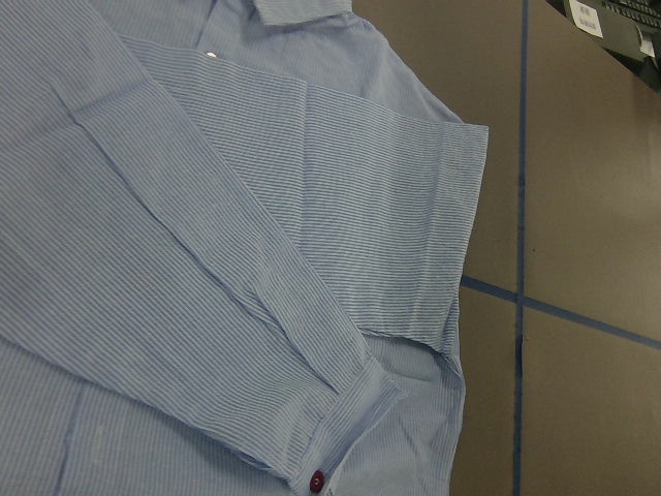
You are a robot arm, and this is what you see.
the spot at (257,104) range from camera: 13.9 in
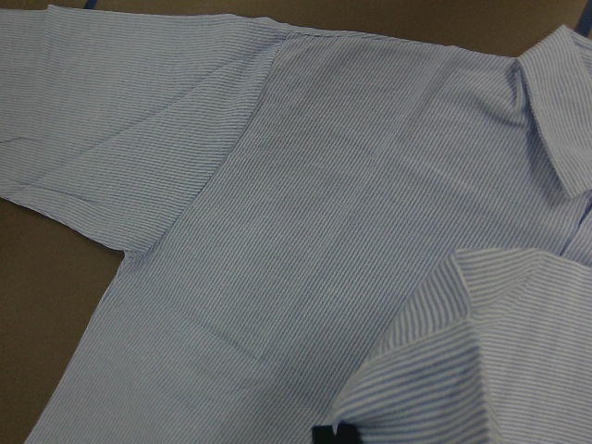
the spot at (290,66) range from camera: 13.5 in
